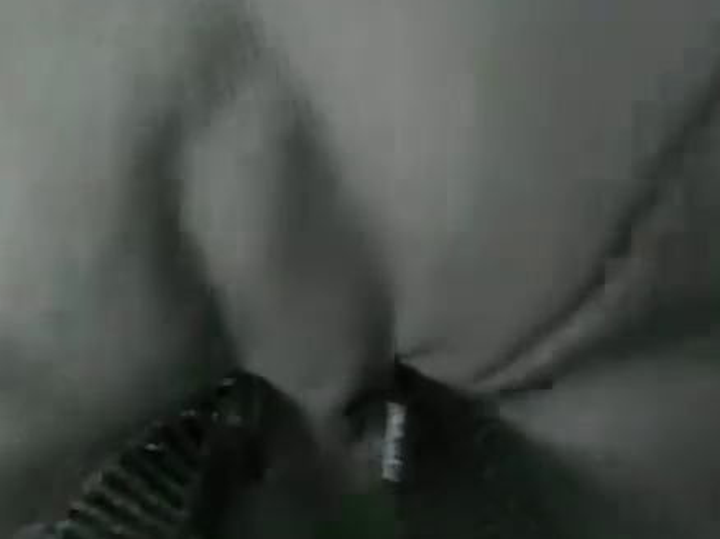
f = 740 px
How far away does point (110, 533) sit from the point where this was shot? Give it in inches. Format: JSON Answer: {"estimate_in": 3.5}
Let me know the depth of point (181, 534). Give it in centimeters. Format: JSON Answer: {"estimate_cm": 9.3}
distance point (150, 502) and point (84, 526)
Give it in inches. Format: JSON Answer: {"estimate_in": 0.4}
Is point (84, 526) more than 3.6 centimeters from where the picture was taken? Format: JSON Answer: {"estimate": true}
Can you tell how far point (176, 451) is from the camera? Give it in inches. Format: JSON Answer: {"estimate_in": 4.2}
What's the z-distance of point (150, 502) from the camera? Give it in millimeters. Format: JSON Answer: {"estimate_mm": 96}
